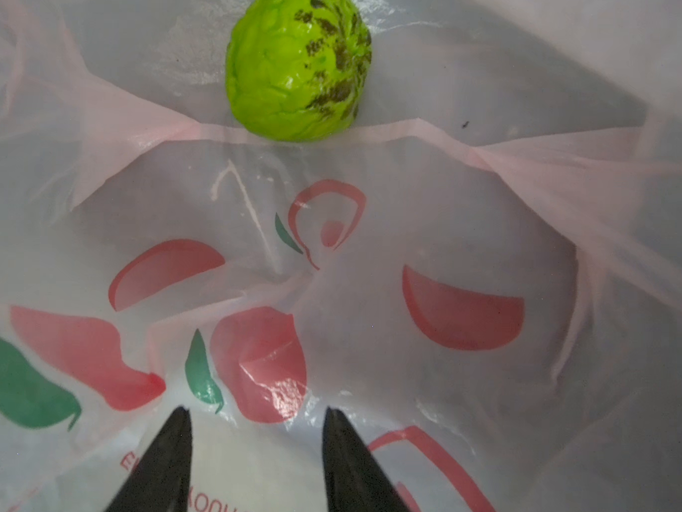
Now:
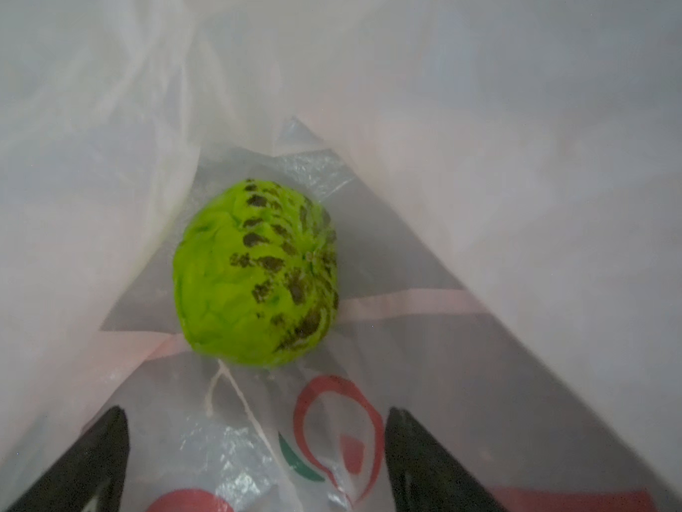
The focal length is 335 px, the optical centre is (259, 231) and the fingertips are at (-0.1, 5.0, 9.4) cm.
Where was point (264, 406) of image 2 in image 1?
[266, 195]
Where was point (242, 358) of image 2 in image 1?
[278, 110]
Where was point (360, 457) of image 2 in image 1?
[337, 236]
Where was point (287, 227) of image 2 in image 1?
[343, 15]
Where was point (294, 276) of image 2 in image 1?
[342, 47]
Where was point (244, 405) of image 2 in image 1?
[248, 193]
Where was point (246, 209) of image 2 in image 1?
out of view
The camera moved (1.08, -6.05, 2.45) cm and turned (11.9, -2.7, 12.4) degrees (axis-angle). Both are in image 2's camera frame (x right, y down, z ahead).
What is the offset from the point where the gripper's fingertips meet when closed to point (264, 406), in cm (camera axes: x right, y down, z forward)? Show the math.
In image 1: (266, 195)
Lens distortion: small, but non-square pixels can throw off triangulation
Depth: about 15.9 cm
Right of the camera: about 0.3 cm
Down from the camera: about 7.8 cm
From the fingertips = (right, down, depth) - fingertips = (0.3, 7.8, 15.9) - (-0.1, 5.0, 9.4) = (0.4, 2.8, 6.5) cm
Between the fingers? no
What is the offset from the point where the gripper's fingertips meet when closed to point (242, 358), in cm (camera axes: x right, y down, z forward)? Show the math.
In image 1: (278, 110)
Lens distortion: small, but non-square pixels can throw off triangulation
Depth: about 12.7 cm
Right of the camera: about -0.7 cm
Down from the camera: about 4.5 cm
From the fingertips = (right, down, depth) - fingertips = (-0.7, 4.5, 12.7) - (-0.1, 5.0, 9.4) = (-0.6, -0.5, 3.3) cm
Between the fingers? no
